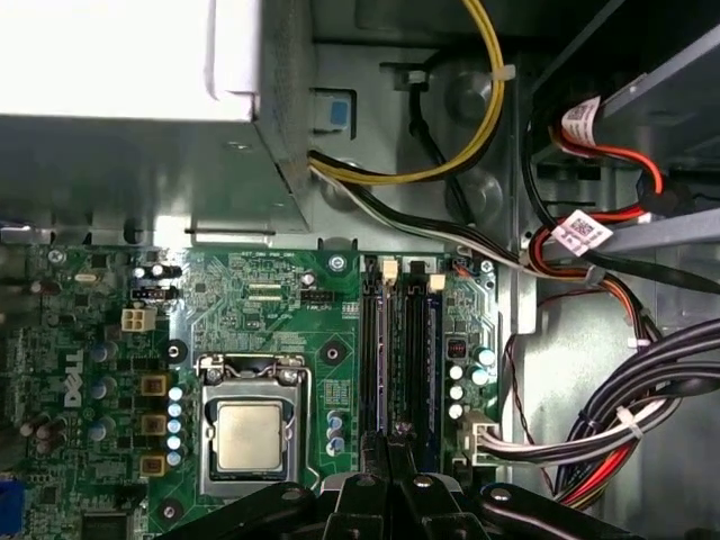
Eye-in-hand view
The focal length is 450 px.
Question: From where the camera sits, does the surface at (254, 70) lie nearer than the surface at (478, 384)? True or false?
Answer: true

Question: Would the surface at (27, 271) be more than 5 in from the camera in this shot? True or false?
Answer: true

Question: Pick the nearer of the surface at (608, 216) and the surface at (108, 372).
Answer: the surface at (608, 216)

Question: For my depth test, please say which of the surface at (27, 122) and the surface at (410, 366) is the farther object.
Answer: the surface at (410, 366)

Question: The surface at (608, 216) is how far from the surface at (254, 70)?
Answer: about 6 in

Question: How far from the surface at (478, 384) is the surface at (27, 271)?
Answer: about 9 in

